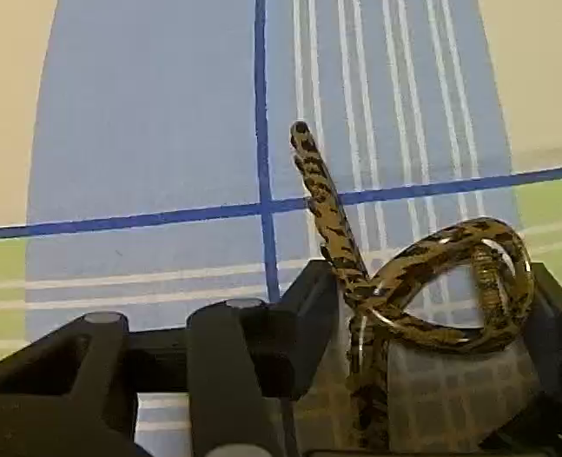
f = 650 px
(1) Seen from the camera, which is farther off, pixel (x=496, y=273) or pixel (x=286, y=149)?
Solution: Pixel (x=286, y=149), it's more distant.
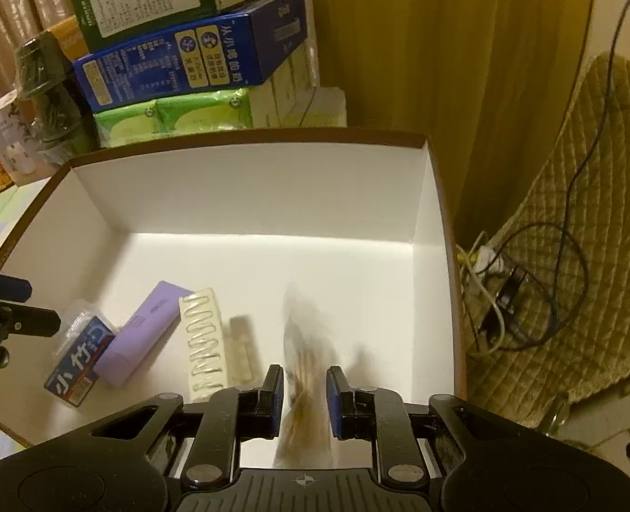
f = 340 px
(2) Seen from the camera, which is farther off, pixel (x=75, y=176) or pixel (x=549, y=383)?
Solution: Pixel (x=549, y=383), it's more distant.
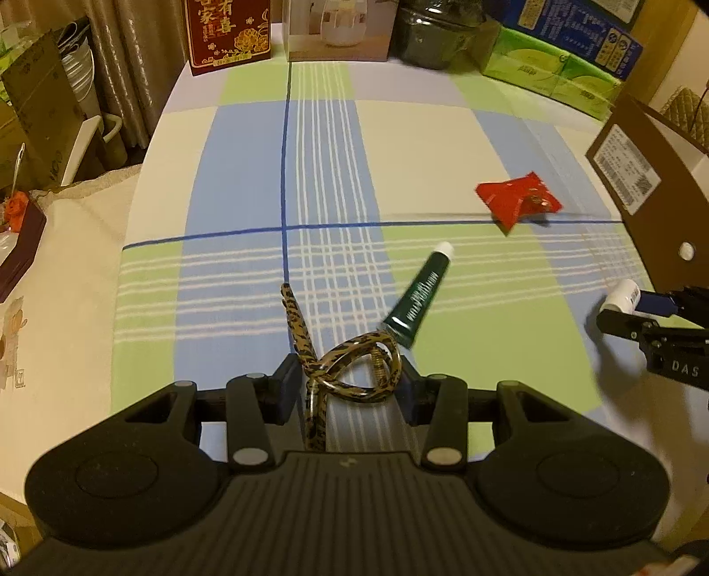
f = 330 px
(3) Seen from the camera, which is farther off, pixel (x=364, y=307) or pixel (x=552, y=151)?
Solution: Pixel (x=552, y=151), it's more distant.
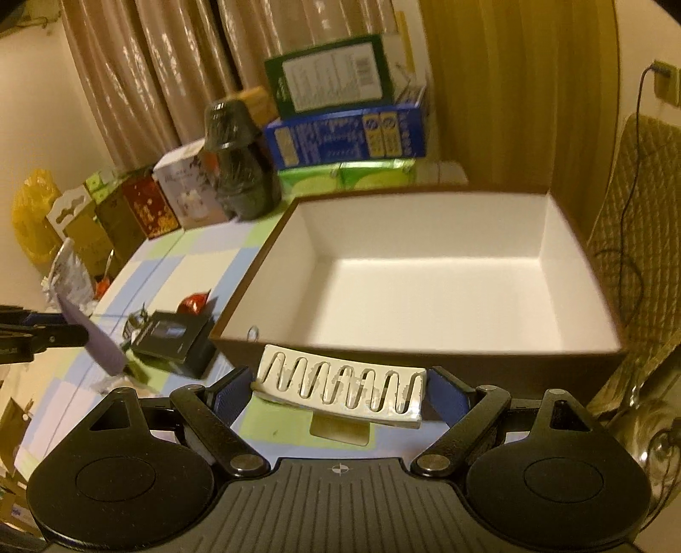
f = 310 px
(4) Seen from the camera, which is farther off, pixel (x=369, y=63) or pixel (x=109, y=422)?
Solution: Pixel (x=369, y=63), it's more distant.
